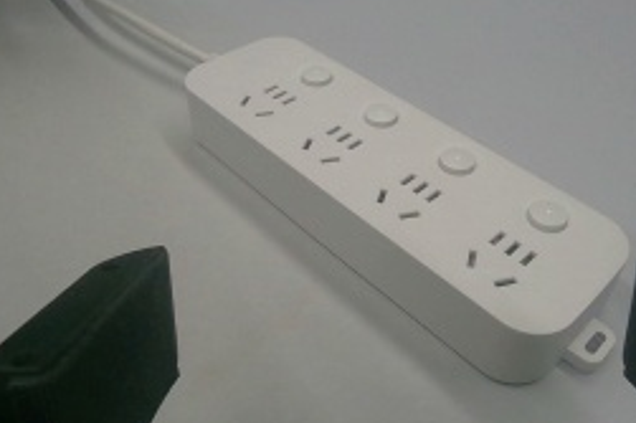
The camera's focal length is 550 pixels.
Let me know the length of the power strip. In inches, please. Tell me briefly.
I'd say 7.9 inches.
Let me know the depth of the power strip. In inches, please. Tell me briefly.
Somewhere near 7.4 inches.
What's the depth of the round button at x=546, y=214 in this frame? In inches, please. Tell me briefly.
That's 7.8 inches.
